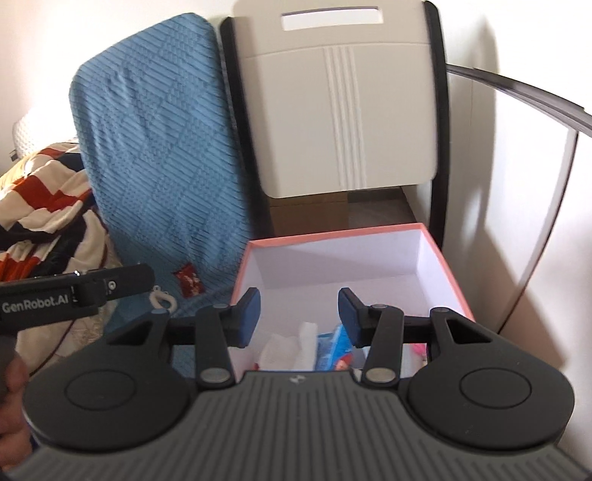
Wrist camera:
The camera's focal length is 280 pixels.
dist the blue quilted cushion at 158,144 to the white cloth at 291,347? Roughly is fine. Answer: ~41 cm
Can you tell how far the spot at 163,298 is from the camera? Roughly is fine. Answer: ~55 cm
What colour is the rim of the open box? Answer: The rim of the box is pinkish-orange.
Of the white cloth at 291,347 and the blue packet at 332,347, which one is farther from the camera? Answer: the white cloth
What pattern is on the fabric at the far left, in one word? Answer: Striped
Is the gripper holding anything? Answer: No, there is nothing between the gripper's fingers.
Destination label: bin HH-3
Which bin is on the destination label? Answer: Bin HH-3
